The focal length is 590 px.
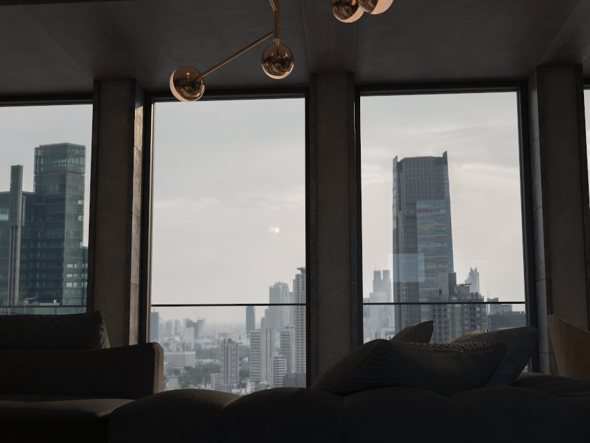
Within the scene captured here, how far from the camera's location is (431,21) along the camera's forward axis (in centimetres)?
444

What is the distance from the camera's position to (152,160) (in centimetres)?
553

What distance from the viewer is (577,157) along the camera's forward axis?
16.2 feet

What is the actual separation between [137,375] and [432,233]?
422 cm

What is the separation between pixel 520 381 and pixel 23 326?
4.08 feet

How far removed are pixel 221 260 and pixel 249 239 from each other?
1.04 feet

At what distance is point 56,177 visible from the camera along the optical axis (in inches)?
219

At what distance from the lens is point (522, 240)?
511 centimetres

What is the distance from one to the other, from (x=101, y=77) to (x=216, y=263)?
1900 mm

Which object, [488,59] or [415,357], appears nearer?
[415,357]

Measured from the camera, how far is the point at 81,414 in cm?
103

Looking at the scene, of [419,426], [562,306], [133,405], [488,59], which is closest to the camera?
[419,426]

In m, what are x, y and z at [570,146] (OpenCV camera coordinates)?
(2.30, -0.62, 4.98)

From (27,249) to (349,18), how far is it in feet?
12.3

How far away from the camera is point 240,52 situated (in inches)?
118

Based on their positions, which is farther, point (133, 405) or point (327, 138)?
point (327, 138)

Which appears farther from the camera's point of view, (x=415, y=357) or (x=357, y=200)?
(x=357, y=200)

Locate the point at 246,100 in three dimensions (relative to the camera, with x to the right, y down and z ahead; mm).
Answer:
(-440, -1102, 5574)

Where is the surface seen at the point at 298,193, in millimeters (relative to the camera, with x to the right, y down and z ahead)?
(31, -250, 5357)

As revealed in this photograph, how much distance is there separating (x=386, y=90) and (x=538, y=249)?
1930 mm

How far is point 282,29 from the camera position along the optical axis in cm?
457

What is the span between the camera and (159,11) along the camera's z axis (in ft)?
14.2

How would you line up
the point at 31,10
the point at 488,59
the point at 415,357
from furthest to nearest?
1. the point at 488,59
2. the point at 31,10
3. the point at 415,357
